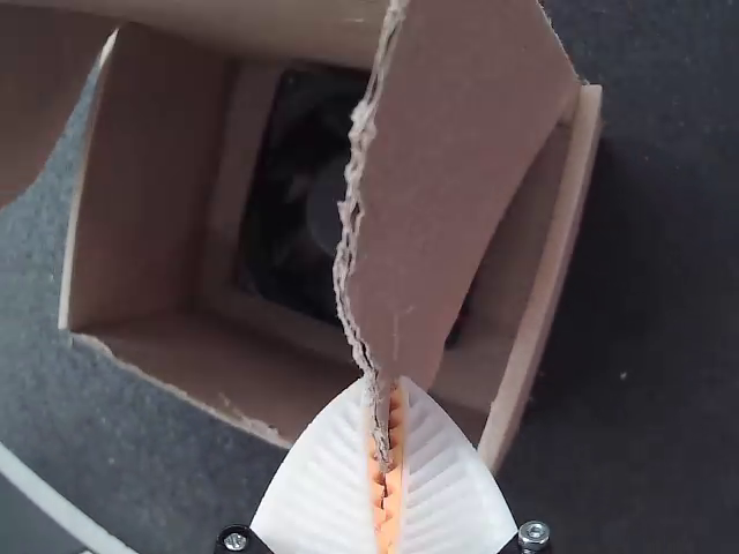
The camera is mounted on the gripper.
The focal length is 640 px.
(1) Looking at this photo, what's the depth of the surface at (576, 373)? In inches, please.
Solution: 9.8 inches
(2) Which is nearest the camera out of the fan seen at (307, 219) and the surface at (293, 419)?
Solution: the surface at (293, 419)
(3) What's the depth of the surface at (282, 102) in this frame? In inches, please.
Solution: 10.8 inches
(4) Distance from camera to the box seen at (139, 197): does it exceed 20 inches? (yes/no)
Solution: no
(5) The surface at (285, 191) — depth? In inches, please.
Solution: 10.9 inches
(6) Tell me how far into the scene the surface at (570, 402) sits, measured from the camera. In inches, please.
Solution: 9.9 inches
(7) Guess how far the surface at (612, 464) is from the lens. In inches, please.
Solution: 9.7 inches
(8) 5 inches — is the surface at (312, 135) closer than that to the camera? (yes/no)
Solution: no
